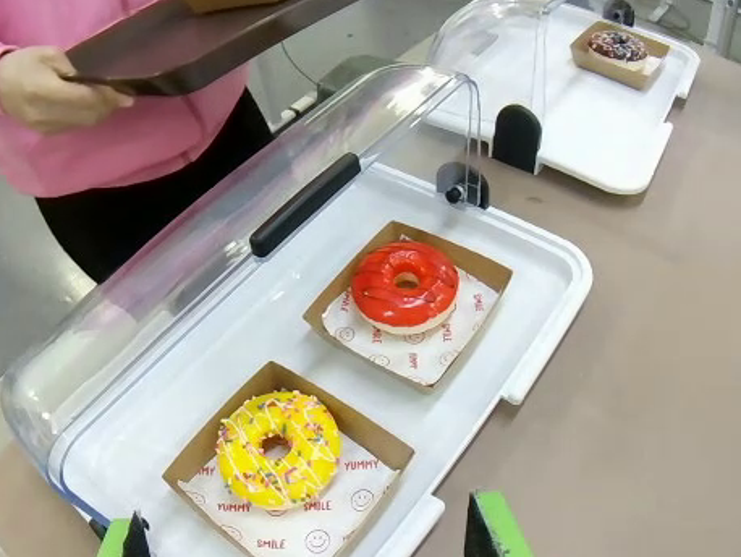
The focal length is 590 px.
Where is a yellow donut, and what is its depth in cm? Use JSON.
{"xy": [293, 480], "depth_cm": 41.2}
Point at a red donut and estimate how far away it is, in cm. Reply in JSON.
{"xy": [405, 282], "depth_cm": 50.2}
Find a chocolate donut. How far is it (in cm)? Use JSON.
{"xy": [617, 46], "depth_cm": 68.3}
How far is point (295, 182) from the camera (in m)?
0.355
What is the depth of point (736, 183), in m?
0.551
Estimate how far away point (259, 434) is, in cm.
43.2
